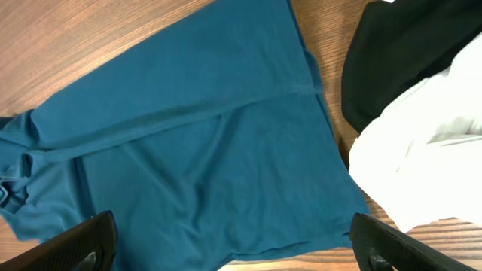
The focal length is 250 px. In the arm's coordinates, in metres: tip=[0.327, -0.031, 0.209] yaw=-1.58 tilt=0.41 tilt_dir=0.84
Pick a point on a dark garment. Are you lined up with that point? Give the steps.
Dark garment: pixel (414, 32)
Where the gripper would land: (294, 136)
Offset right in the image ≈ 0.103 m
Offset up in the image ≈ 0.105 m
Image right, in the arm's axes = (cos(yaw), sin(yaw)) = (cos(-1.58), sin(-1.58)) = (-0.009, -1.000)
Image up, in the arm's axes = (-sin(yaw), cos(yaw)) = (1.000, -0.009)
Move = offset right * image right + offset up * image up = 0.103 * (-0.009, -1.000) + 0.105 * (1.000, -0.009) = (0.104, -0.104) m
New position = tip + move = (0.327, -0.031) + (0.104, -0.104) = (0.431, -0.135) m
Distance to move = sqrt(0.104^2 + (-0.104)^2) = 0.147 m
Lined up (within 0.02 m)? 0.147 >= 0.02, so no
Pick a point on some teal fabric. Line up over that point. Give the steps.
Teal fabric: pixel (181, 141)
Where the gripper would land: (294, 136)
Offset right in the image ≈ -0.161 m
Offset up in the image ≈ -0.017 m
Image right, in the arm's axes = (cos(yaw), sin(yaw)) = (cos(-1.58), sin(-1.58)) = (-0.009, -1.000)
Image up, in the arm's axes = (-sin(yaw), cos(yaw)) = (1.000, -0.009)
Move = offset right * image right + offset up * image up = -0.161 * (-0.009, -1.000) + (-0.017) * (1.000, -0.009) = (-0.016, 0.161) m
New position = tip + move = (0.327, -0.031) + (-0.016, 0.161) = (0.311, 0.130) m
Distance to move = sqrt((-0.016)^2 + 0.161^2) = 0.162 m
Lined up to begin with (within 0.02 m)? 0.162 >= 0.02, so no
